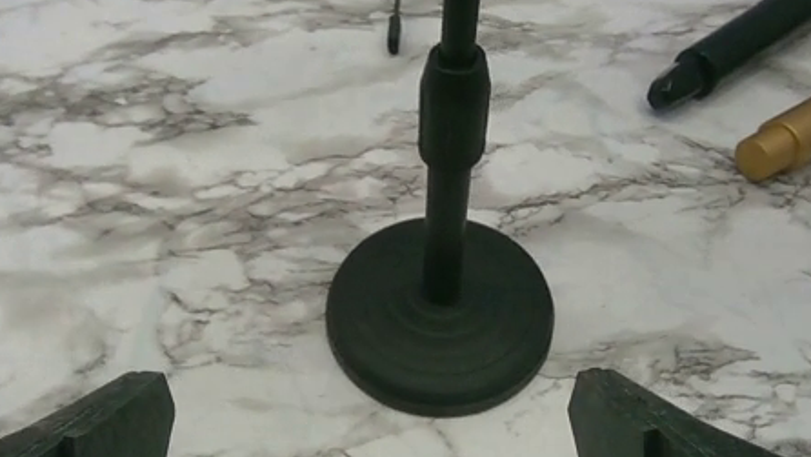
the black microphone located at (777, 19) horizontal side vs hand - Right
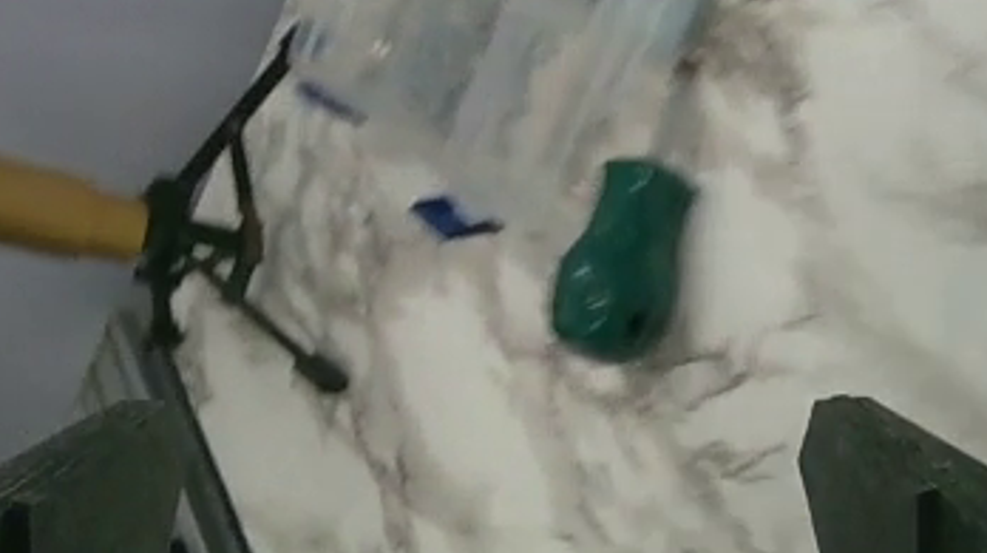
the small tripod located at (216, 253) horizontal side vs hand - Left
